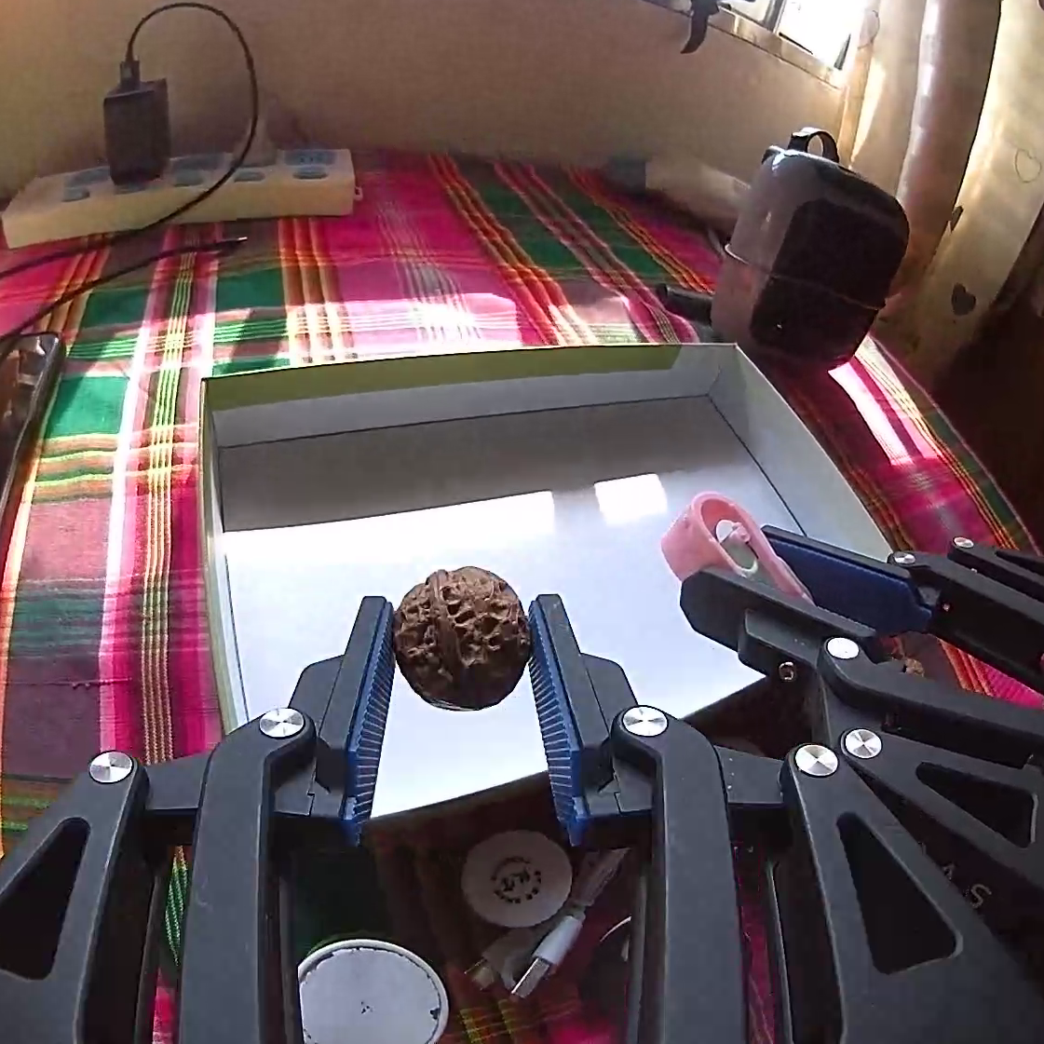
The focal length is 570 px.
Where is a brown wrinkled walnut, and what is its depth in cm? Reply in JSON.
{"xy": [457, 651], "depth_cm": 10.5}
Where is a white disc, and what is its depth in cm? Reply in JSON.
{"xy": [515, 874], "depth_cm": 11.4}
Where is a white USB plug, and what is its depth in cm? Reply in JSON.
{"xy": [543, 956], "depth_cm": 9.9}
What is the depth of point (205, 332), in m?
0.250
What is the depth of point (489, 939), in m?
0.114
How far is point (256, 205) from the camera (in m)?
0.327
